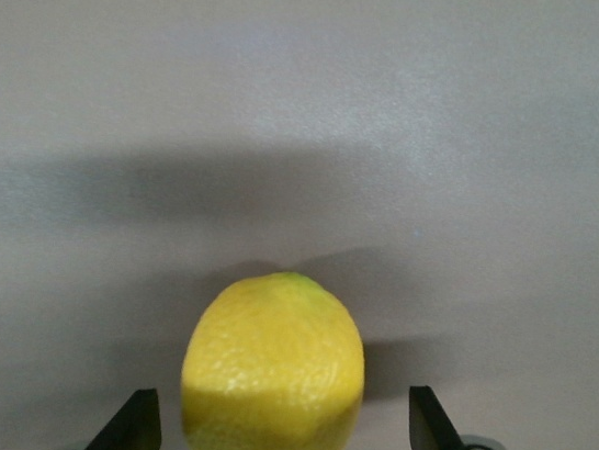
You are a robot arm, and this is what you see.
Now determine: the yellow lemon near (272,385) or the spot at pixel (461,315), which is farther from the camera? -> The spot at pixel (461,315)
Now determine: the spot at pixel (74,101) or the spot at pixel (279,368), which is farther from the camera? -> The spot at pixel (74,101)
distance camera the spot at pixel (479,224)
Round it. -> 0.18 m
